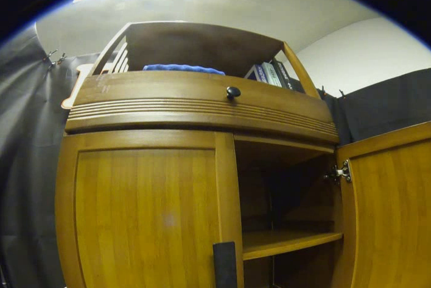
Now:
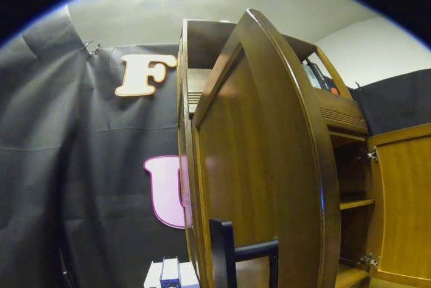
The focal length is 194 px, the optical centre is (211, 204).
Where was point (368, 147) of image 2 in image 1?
[338, 162]
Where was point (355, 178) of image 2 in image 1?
[319, 204]
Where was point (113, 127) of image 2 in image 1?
[55, 141]
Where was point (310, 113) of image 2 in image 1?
moved
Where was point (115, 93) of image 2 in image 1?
[61, 106]
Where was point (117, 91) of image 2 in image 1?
[63, 104]
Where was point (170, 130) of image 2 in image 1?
hidden
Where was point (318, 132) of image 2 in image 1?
moved
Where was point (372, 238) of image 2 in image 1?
[337, 283]
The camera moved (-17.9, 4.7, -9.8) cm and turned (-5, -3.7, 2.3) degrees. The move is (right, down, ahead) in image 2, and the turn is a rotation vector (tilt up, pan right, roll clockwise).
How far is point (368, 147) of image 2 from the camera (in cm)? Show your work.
Same point in image 1: (338, 162)
Lens distortion: too large to triangulate
Estimated depth ≈ 41.9 cm
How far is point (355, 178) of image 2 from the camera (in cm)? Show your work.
Same point in image 1: (319, 204)
Lens distortion: too large to triangulate
Estimated depth ≈ 50.5 cm
